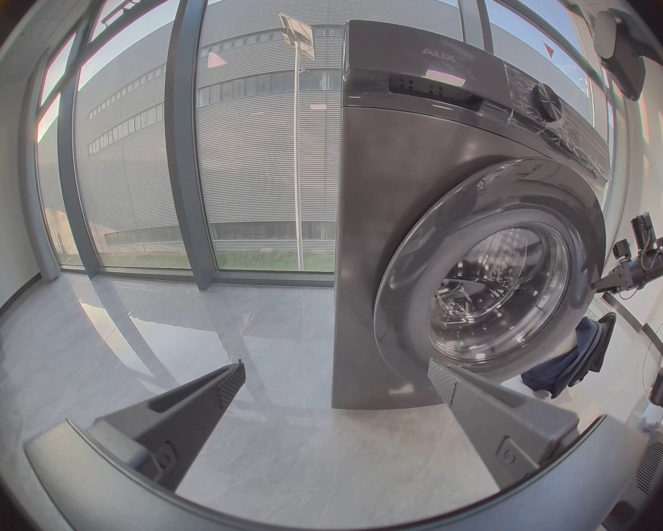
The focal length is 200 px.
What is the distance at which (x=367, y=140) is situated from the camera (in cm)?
19.7

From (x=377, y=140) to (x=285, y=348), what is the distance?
75.5cm

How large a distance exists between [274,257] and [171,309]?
0.67 metres

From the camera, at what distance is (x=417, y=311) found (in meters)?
0.28

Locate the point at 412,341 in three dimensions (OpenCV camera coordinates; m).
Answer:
(0.138, 0.129, 0.307)

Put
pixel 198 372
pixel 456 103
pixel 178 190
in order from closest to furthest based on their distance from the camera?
pixel 456 103
pixel 198 372
pixel 178 190

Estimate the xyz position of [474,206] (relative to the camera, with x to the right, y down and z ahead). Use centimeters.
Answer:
(16.7, -7.0, 19.3)

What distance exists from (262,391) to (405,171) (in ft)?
2.35

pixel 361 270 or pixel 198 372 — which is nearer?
pixel 361 270

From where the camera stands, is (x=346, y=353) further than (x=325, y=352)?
No

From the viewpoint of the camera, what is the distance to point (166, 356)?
2.051 ft

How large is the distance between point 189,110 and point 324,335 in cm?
129.4

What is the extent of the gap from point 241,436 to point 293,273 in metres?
0.86

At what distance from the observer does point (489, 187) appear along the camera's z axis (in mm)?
180

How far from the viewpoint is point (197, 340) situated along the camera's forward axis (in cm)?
72.8

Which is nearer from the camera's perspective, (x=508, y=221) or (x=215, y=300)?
(x=508, y=221)

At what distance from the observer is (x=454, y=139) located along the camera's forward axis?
184 mm

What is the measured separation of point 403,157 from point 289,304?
0.90 m

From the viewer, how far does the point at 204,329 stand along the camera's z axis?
0.79m

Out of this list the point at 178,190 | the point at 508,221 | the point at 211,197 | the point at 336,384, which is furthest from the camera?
the point at 211,197

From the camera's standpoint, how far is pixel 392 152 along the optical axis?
20.1 centimetres

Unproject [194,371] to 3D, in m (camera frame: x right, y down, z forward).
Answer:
(-0.520, 0.401, 0.592)

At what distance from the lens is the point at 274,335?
796mm
